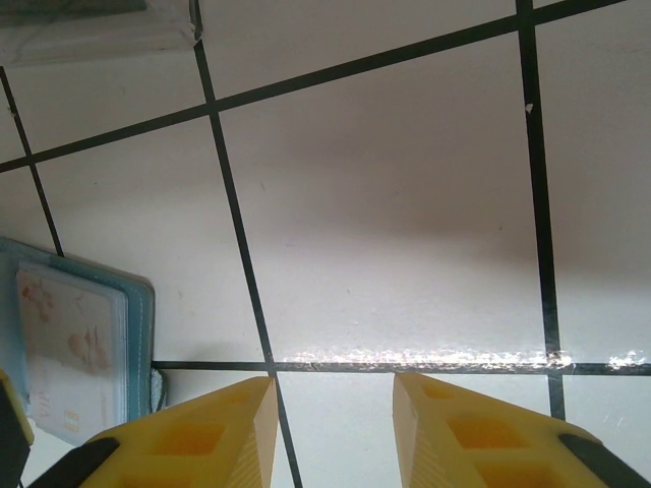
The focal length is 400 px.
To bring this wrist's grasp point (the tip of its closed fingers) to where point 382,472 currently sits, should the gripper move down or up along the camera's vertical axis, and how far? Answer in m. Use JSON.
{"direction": "down", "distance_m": 0.052}

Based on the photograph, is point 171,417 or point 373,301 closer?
point 171,417

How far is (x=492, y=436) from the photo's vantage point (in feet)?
0.231

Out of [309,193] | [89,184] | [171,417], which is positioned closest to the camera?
[171,417]

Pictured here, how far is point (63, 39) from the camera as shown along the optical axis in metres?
0.154

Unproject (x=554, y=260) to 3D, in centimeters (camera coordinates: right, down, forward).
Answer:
(6.6, 0.4, 11.5)

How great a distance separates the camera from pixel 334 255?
13.9 centimetres

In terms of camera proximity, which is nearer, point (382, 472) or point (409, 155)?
point (409, 155)

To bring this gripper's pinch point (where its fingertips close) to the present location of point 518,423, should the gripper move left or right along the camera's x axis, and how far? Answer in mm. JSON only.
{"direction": "right", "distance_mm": 30}

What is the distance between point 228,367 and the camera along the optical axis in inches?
6.58

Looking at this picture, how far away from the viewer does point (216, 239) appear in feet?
0.504

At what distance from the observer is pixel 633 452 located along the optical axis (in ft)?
0.396

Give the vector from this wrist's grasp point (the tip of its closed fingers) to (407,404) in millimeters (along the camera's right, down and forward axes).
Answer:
(14, -4, -16)

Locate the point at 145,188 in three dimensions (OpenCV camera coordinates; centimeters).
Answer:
(-7.1, -2.4, 15.9)

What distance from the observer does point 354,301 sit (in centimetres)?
14.0

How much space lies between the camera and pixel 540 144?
0.359ft

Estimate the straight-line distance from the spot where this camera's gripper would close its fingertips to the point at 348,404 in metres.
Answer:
0.064

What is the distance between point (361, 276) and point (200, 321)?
0.241ft

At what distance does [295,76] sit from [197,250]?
7.5cm

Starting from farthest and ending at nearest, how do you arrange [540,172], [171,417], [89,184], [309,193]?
[89,184] → [309,193] → [540,172] → [171,417]

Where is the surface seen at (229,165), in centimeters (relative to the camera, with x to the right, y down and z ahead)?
(-3.4, -3.0, 14.4)

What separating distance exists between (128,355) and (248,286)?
0.069 meters

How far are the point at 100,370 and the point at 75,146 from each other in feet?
0.329

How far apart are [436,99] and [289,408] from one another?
0.126 m

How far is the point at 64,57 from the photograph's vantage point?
15.7 cm

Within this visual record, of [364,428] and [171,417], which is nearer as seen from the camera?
[171,417]

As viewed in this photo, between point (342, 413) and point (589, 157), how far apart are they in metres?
0.118
